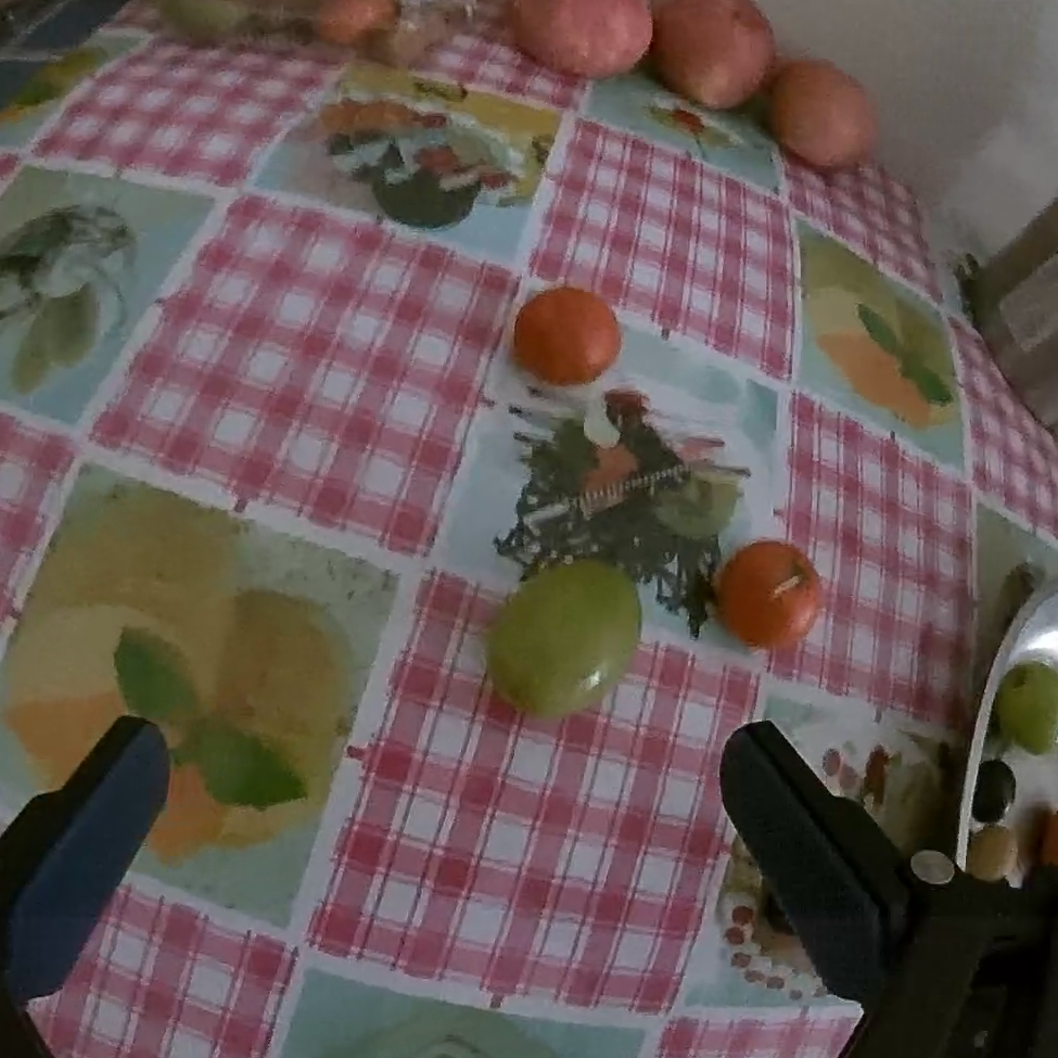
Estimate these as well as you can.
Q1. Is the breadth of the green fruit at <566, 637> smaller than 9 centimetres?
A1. Yes.

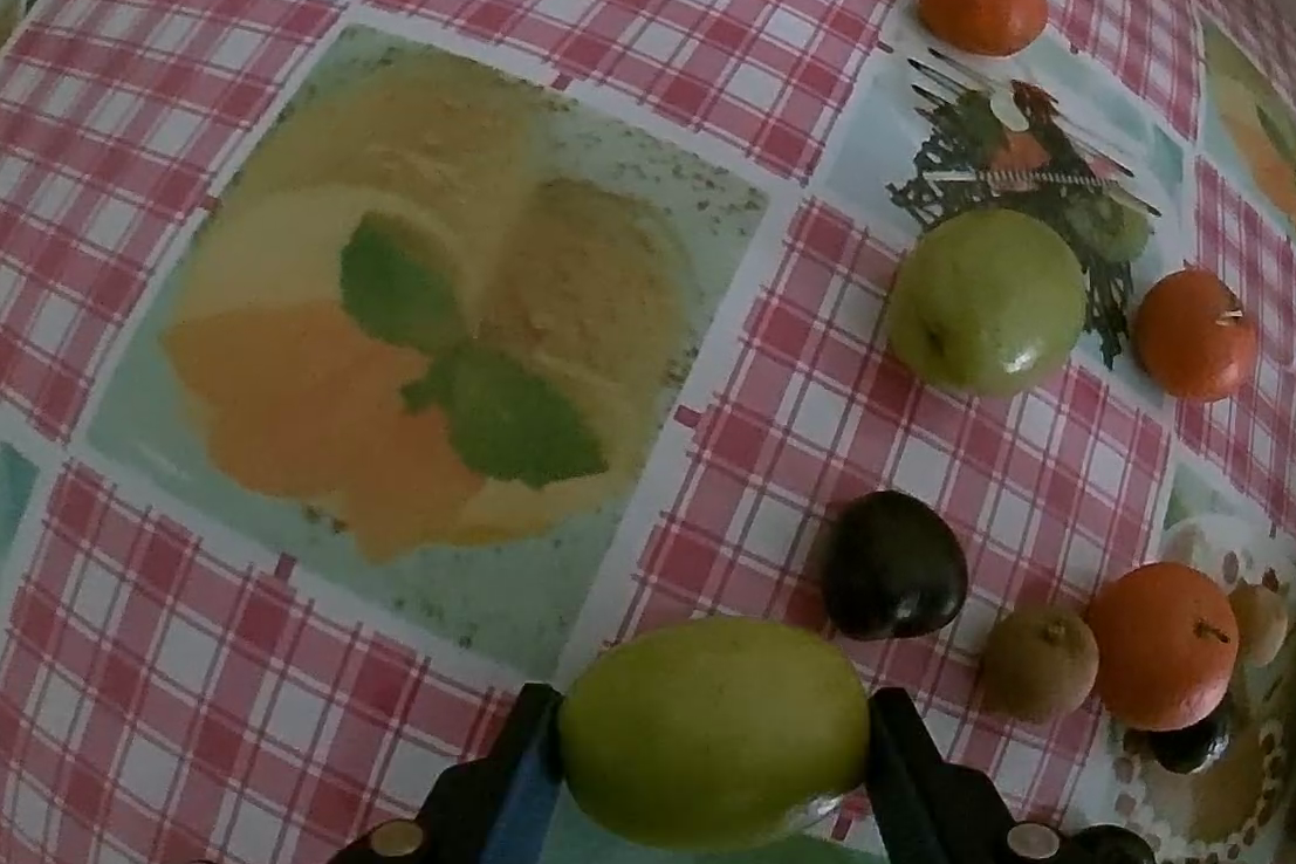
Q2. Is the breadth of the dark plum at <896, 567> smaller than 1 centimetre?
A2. No.

